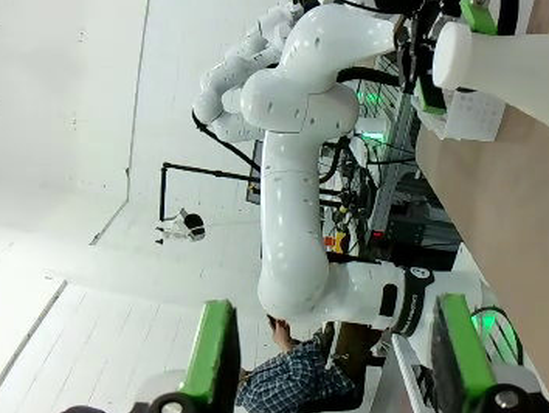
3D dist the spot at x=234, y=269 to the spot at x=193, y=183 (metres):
0.85
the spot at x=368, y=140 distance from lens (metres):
2.15
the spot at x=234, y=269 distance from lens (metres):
4.27
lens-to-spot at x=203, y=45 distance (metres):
4.31
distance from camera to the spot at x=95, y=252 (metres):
4.21
